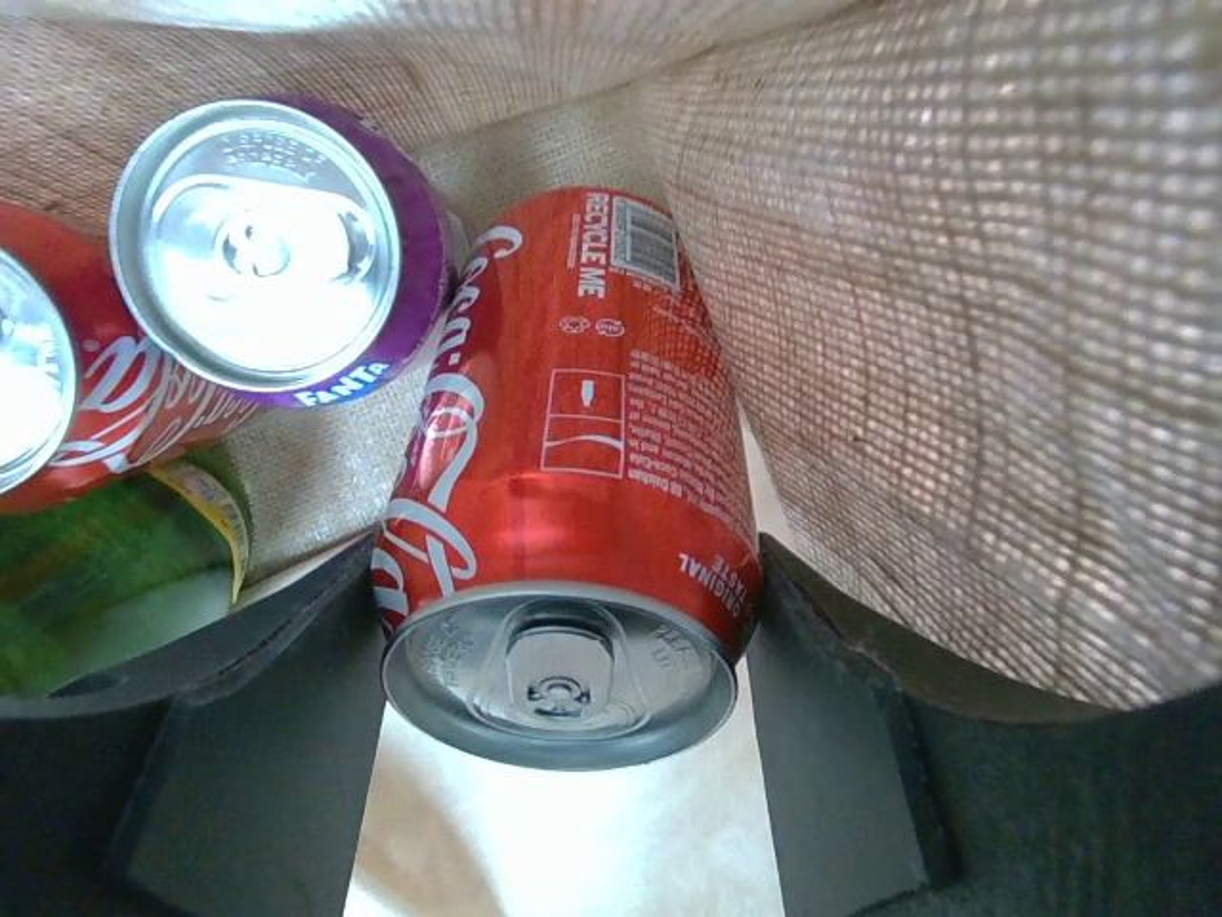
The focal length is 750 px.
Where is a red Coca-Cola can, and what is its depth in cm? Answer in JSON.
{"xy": [566, 564], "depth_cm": 10.4}
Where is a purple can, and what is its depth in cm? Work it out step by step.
Location: (287, 249)
Edge pixels: (208, 378), (350, 114)
Span in pixels = √((350 − 208)² + (378 − 114)²) = 300 px
Physical span ≈ 5.8 cm
Distance = focal length × physical span / span in pixels = 750 × 5.8 / 300 = 14.5 cm
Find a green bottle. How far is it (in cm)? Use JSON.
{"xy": [111, 574], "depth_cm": 18.2}
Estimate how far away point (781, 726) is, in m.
0.109
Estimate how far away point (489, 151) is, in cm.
23.4
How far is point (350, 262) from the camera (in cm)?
14.4
